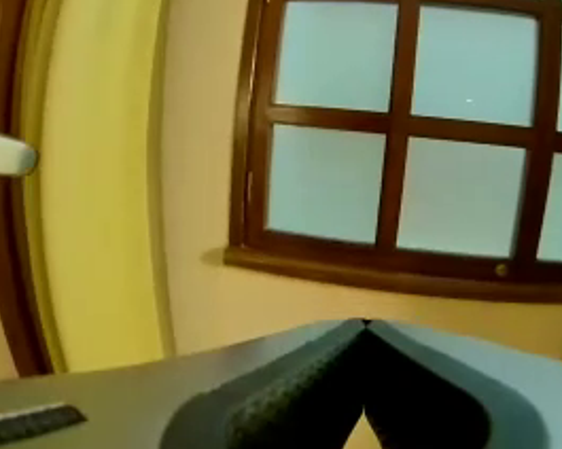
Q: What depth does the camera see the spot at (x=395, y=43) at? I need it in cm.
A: Around 48.6 cm.
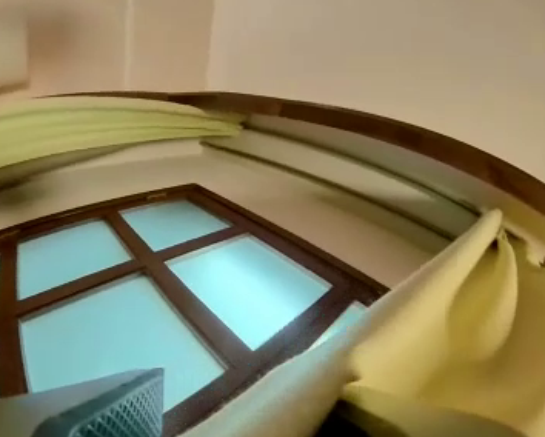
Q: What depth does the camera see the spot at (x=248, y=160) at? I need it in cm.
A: Around 106.3 cm.
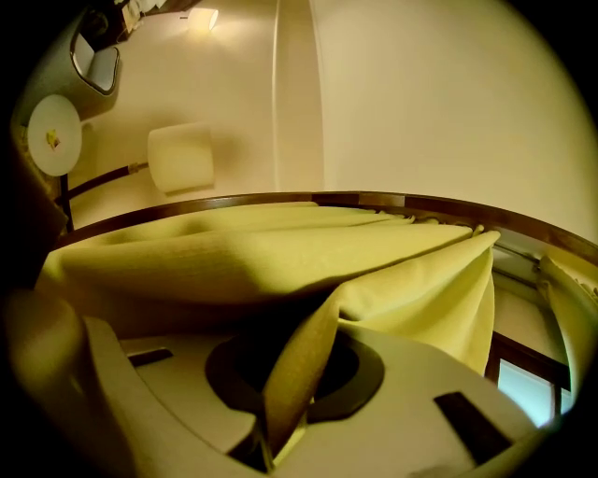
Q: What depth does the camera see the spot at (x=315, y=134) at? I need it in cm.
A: Around 139.1 cm.
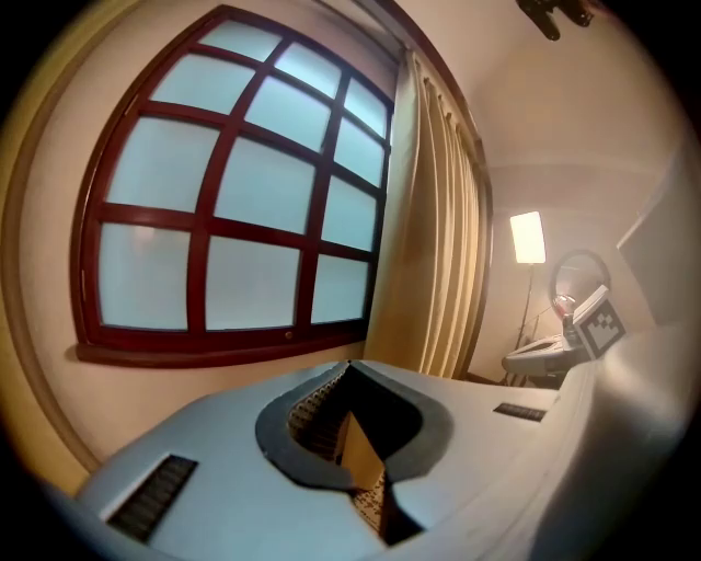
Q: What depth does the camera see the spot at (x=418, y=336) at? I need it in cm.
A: Around 46.6 cm.
